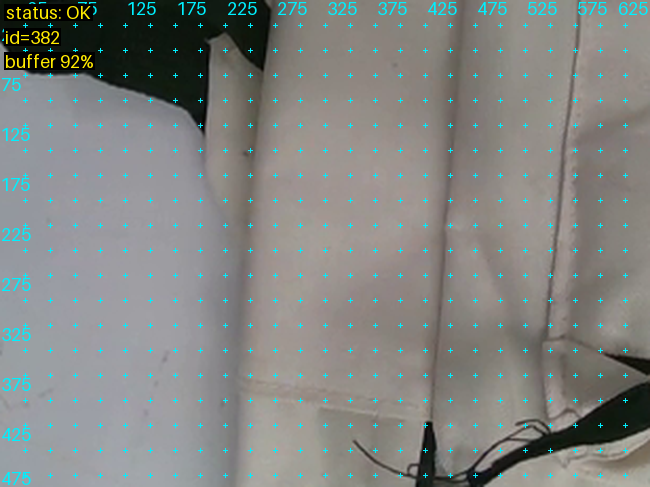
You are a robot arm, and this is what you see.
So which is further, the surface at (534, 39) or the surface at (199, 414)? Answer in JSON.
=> {"value": "surface at (199, 414)"}
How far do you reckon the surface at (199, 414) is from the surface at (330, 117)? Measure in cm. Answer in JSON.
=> {"value_cm": 10.1}
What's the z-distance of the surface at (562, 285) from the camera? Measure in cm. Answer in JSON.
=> {"value_cm": 20.6}
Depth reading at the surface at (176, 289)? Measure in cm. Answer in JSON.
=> {"value_cm": 26.2}
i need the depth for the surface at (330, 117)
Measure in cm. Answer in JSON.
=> {"value_cm": 23.1}
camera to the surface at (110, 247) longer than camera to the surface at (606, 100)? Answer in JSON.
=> {"value": true}
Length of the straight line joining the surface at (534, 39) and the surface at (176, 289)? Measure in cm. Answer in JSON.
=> {"value_cm": 13.1}
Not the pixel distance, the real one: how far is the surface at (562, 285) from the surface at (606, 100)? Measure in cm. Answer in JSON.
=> {"value_cm": 4.9}
